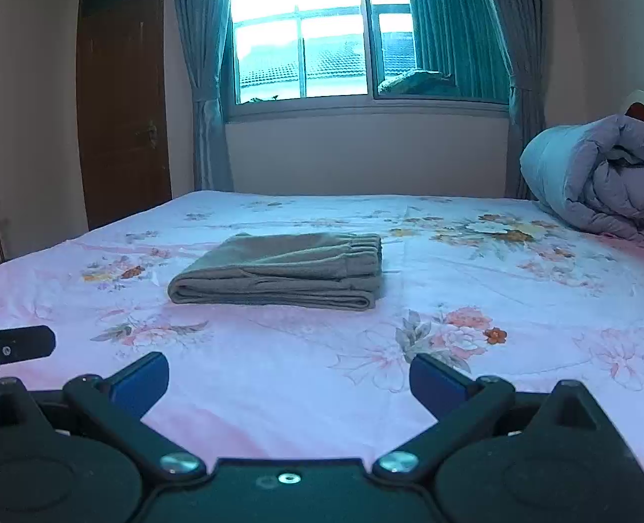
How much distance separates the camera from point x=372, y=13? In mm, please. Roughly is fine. about 1778mm
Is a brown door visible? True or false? true
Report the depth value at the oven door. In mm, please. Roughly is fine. I can't see the oven door here.
